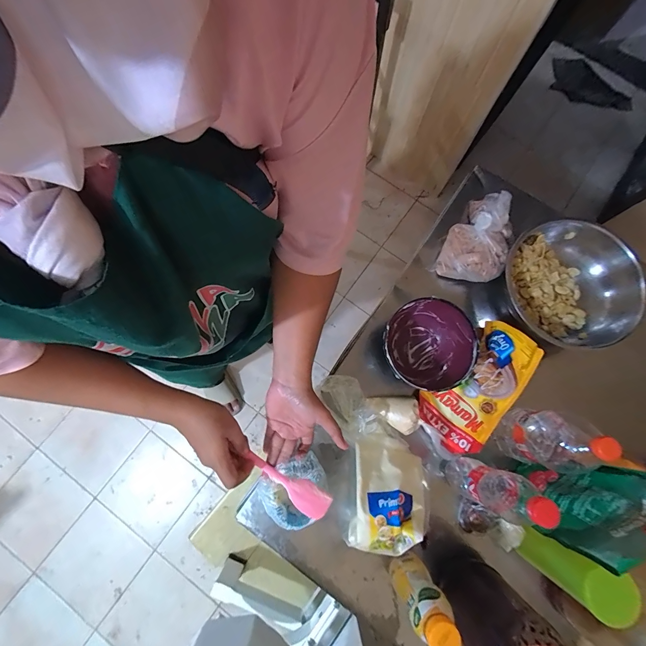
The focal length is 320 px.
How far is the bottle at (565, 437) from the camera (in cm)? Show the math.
Opposite edges: (498, 424), (620, 459)
True size ≈ 20.5 cm
Size in pixels = √((620 - 498)² + (459 - 424)²) = 127 px
Depth = focal length × true size / size in pixels = 320 × 20.5 / 127 = 51.7 cm
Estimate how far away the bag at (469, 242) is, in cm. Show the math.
Opposite edges: (485, 195), (485, 283)
True size ≈ 17.6 cm
Size in pixels = 283 - 195 = 88 px
Depth = focal length × true size / size in pixels = 320 × 17.6 / 88 = 64.0 cm
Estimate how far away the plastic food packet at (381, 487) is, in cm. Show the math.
Opposite edges: (393, 437), (383, 555)
True size ≈ 19.6 cm
Size in pixels = √((393 - 383)² + (555 - 437)²) = 118 px
Depth = focal length × true size / size in pixels = 320 × 19.6 / 118 = 53.2 cm
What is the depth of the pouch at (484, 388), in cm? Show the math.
Opposite edges: (537, 343), (441, 441)
True size ≈ 26.0 cm
Size in pixels = √((537 - 441)² + (441 - 343)²) = 137 px
Depth = focal length × true size / size in pixels = 320 × 26.0 / 137 = 60.7 cm
